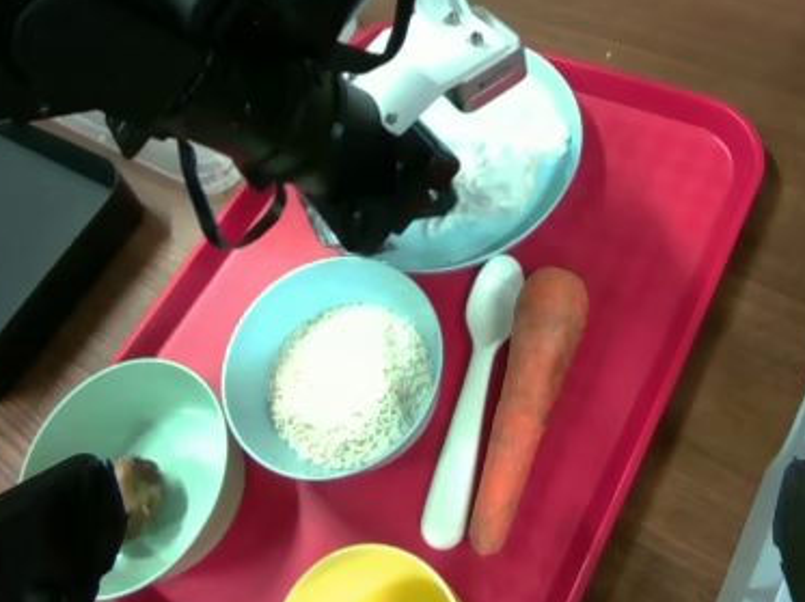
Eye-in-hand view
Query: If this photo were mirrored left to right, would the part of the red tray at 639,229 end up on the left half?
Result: yes
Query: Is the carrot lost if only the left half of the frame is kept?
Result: yes
